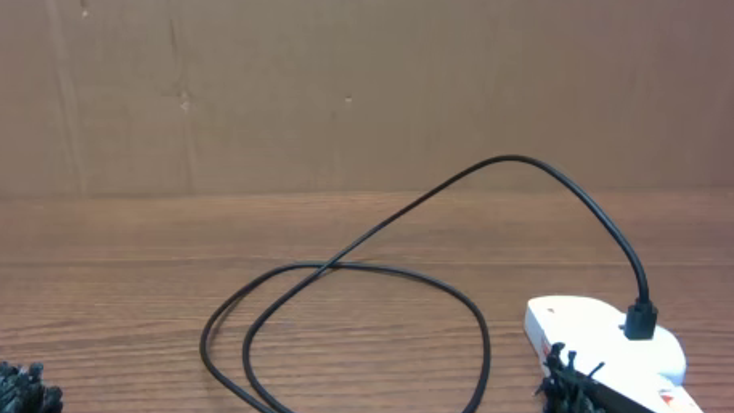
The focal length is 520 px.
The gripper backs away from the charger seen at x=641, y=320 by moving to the left.
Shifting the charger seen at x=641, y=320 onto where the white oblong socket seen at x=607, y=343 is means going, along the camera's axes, 1.5cm left, 1.4cm down and 0.7cm forward.
